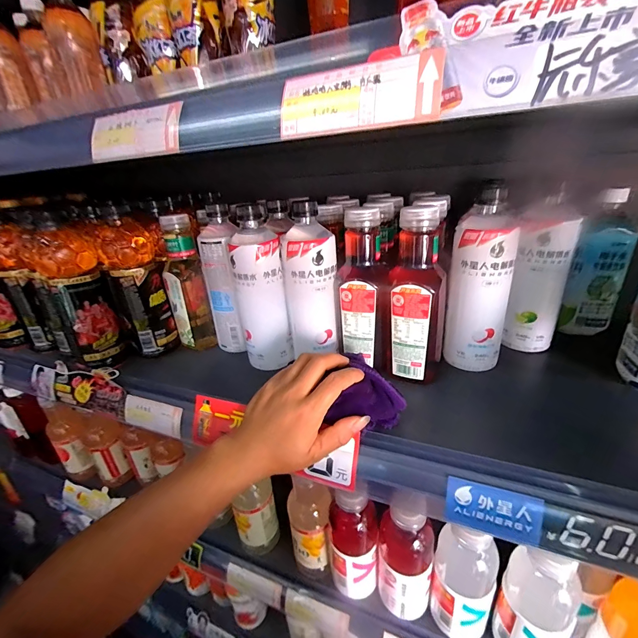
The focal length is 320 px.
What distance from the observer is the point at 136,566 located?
288 millimetres

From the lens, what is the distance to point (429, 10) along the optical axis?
6.86 inches

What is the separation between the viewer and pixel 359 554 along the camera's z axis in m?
0.408

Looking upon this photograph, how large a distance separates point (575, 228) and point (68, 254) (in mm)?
632

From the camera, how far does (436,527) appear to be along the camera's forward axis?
0.396 meters

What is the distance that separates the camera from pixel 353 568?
412 millimetres

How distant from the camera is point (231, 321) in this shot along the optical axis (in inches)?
18.86

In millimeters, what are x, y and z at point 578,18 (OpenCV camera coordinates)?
(120, -139, 150)

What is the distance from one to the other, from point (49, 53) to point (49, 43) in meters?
0.031

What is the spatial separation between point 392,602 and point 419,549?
10.1 cm

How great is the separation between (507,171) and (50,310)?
2.383 feet

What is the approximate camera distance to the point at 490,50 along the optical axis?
163mm

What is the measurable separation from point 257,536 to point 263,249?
432mm

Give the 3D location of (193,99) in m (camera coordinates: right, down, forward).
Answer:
(-0.091, -0.158, 0.233)

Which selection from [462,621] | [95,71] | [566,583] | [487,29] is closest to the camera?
[487,29]

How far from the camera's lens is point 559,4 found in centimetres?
15.4

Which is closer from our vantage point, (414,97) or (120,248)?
(414,97)

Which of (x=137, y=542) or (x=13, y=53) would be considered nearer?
(x=137, y=542)

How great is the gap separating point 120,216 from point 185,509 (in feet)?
1.260

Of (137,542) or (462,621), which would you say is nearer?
(137,542)

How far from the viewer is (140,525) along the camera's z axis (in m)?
0.289

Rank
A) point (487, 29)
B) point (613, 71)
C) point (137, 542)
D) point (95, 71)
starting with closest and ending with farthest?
1. point (613, 71)
2. point (487, 29)
3. point (137, 542)
4. point (95, 71)

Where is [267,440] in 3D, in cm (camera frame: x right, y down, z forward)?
(-4.7, 11.2, 29.9)
